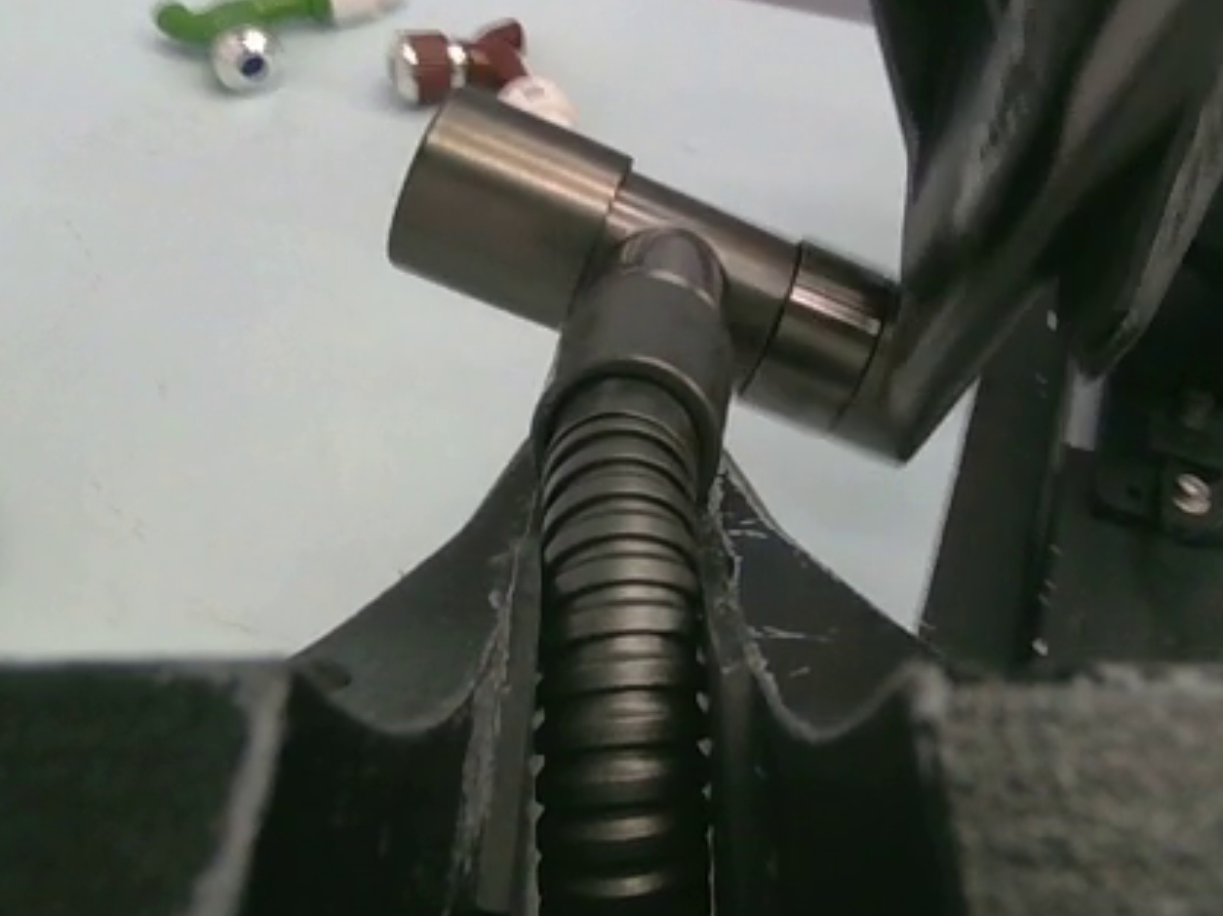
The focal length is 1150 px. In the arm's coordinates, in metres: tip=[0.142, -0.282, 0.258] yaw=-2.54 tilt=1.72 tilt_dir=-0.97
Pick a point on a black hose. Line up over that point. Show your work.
Black hose: pixel (627, 586)
Spot straight below the gripper: (622, 466)
Gap right in the picture ~ 0.000 m
Gap up in the picture ~ -0.033 m
Picture right, in the arm's axes = (cos(yaw), sin(yaw)) = (cos(-2.54), sin(-2.54)) = (-0.824, -0.566)
Picture up, in the arm's axes = (-sin(yaw), cos(yaw)) = (0.566, -0.824)
Move = gap right * picture right + gap up * picture up = 0.000 * (-0.824, -0.566) + (-0.033) * (0.566, -0.824) = (-0.019, 0.027) m
Target = tip + move = (0.142, -0.282) + (-0.019, 0.027) = (0.123, -0.255) m
Distance to move = sqrt((-0.019)**2 + 0.027**2) = 0.033 m
Lined up to begin with (within 0.02 m)? 0.033 >= 0.02, so no
